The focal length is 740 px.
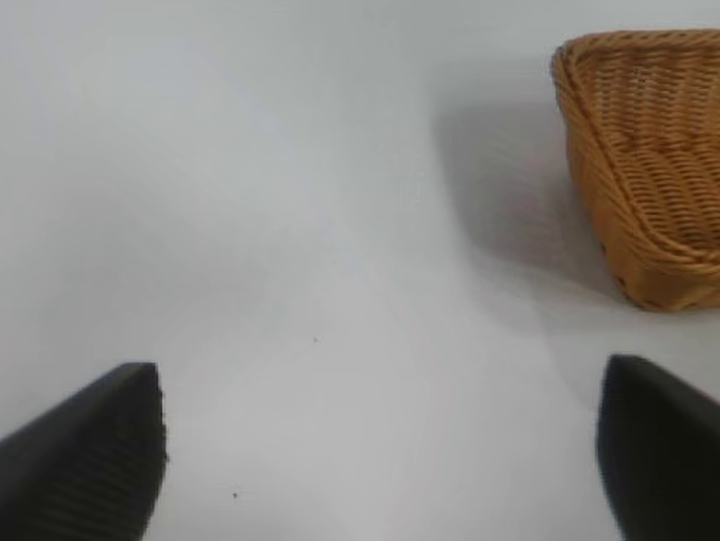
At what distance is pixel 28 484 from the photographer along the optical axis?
83 mm

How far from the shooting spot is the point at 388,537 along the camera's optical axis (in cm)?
36.0

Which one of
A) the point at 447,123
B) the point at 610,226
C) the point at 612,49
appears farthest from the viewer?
the point at 447,123

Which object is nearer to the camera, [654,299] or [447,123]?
[654,299]

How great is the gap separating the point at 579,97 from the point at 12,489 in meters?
0.416

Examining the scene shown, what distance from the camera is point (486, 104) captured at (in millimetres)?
564

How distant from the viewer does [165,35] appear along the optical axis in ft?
1.983

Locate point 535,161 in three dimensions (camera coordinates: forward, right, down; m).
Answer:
(0.527, 0.126, -0.078)

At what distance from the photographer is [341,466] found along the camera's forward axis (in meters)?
0.382

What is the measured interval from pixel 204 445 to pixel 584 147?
0.879ft

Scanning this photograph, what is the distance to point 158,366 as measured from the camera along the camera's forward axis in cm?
41.8

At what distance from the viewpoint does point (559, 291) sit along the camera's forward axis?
1.494 ft

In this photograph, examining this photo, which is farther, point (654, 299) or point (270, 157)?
point (270, 157)

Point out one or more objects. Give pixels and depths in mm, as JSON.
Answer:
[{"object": "basket", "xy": [704, 167], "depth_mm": 506}]

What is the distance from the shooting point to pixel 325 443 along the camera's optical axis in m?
0.390

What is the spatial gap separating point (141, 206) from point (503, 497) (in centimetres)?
29.0

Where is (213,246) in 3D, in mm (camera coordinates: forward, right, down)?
(471, -92, -15)

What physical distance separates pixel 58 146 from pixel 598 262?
0.374 meters
